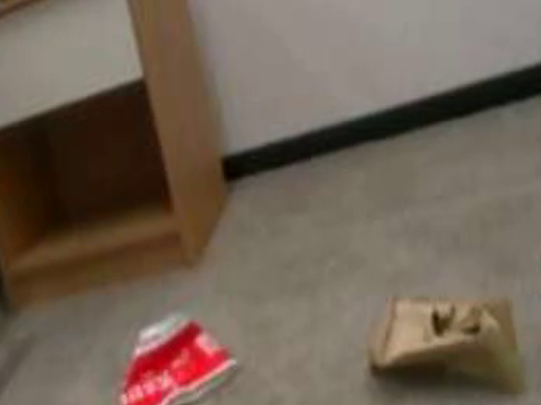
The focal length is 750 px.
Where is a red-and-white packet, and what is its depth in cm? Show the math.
Location: (179, 360)
Edges: (119, 397), (212, 337)
Apparent size = √((212 - 119)² + (397 - 337)²) = 111 px
Physical size ≈ 14.6 cm
Distance from the camera = focal length · physical size / apparent size = 750 · 14.6 / 111 = 98.6 cm
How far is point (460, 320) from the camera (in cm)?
81.9
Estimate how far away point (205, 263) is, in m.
1.39
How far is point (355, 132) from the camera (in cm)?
162.3
